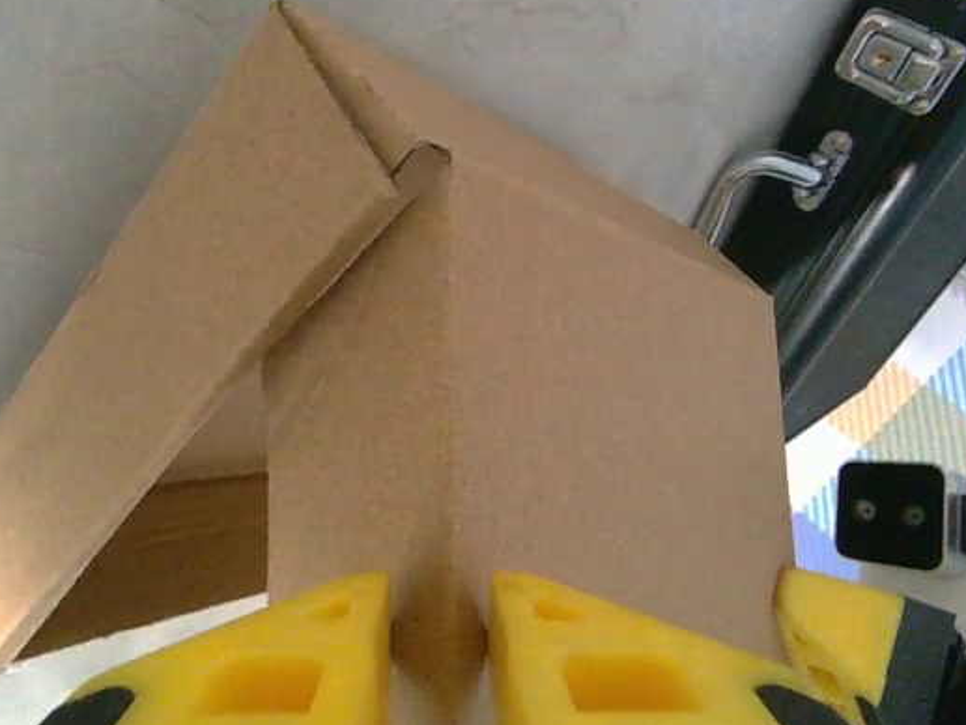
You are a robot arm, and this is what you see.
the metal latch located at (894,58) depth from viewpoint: 10.7 inches
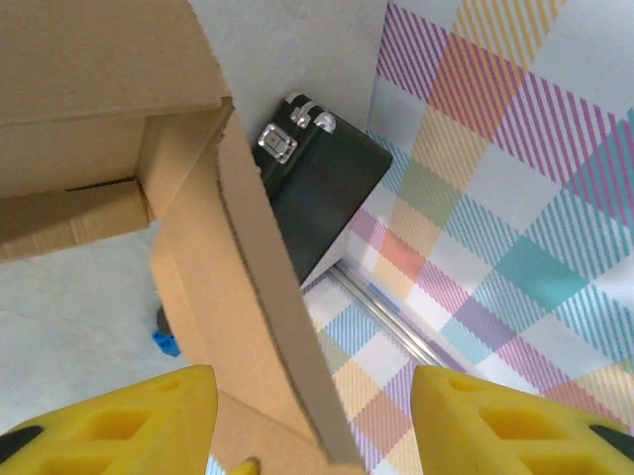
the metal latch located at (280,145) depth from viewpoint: 15.1 inches
